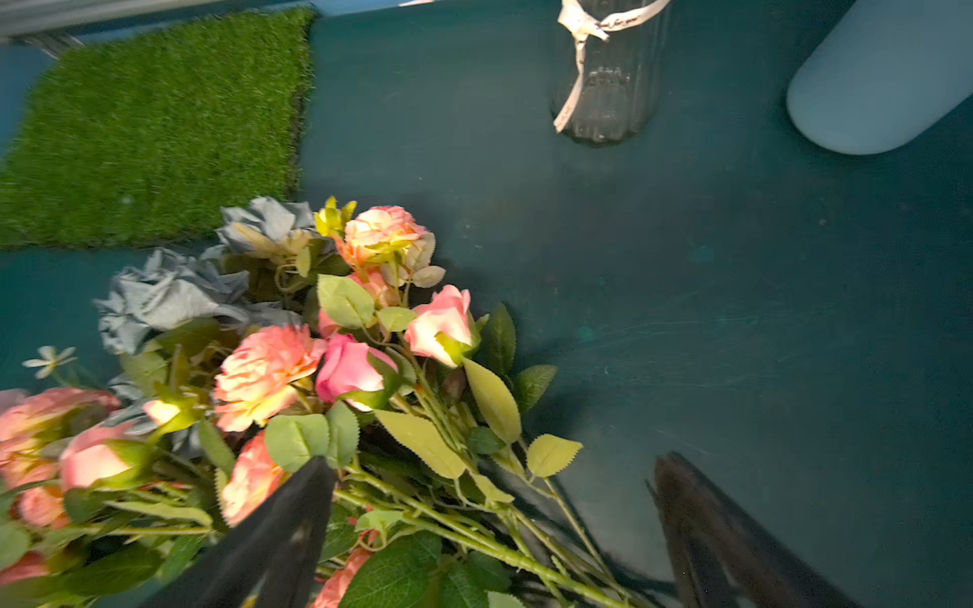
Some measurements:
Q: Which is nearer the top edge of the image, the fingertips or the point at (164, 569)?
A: The fingertips.
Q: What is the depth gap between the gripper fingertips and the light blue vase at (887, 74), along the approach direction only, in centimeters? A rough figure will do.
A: 20 cm.
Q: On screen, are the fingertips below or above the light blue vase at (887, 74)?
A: Below.
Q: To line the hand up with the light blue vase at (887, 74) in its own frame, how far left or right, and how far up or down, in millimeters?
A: Right by 260 mm and up by 105 mm.
